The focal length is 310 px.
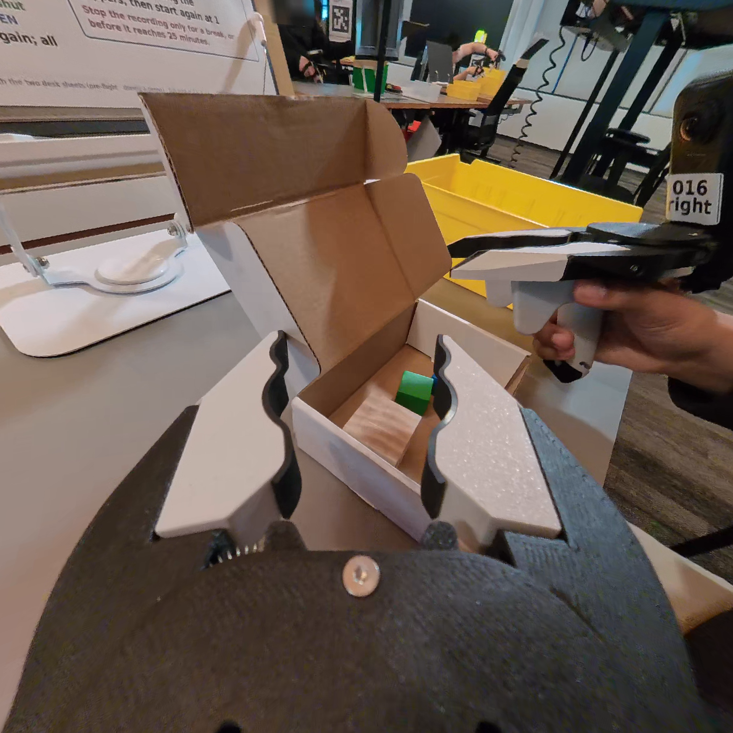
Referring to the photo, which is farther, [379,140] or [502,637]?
[379,140]

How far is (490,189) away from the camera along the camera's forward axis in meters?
0.494

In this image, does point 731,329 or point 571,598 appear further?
point 731,329

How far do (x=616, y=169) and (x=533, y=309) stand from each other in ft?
6.695

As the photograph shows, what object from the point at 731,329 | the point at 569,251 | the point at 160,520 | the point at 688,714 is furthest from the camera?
the point at 731,329

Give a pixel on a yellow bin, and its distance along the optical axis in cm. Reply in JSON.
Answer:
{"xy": [515, 198], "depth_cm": 47.8}

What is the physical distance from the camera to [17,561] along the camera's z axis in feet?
0.510

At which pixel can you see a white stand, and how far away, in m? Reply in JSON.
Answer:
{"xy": [99, 293], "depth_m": 0.300}

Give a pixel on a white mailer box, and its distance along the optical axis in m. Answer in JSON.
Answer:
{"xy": [357, 468], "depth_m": 0.180}

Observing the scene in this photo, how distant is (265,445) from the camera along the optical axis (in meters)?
0.078

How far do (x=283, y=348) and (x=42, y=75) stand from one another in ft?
0.716

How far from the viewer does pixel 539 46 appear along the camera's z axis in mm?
3154

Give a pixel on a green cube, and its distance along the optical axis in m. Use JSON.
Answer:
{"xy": [414, 393], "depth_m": 0.235}

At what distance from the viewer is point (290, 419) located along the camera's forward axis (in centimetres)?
23.4

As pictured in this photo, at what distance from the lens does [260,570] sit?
2.00 inches

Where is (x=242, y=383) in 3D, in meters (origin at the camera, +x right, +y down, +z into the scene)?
(-0.040, 0.006, 0.100)

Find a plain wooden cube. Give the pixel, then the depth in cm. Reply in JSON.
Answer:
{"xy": [380, 430], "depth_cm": 21.2}

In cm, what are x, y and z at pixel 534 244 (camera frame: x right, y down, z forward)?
(12.8, -9.3, 23.4)

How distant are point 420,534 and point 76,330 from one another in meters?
0.320

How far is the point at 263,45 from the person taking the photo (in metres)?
0.259

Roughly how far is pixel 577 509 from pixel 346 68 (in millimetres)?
3725

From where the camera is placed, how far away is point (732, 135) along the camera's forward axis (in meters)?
0.165
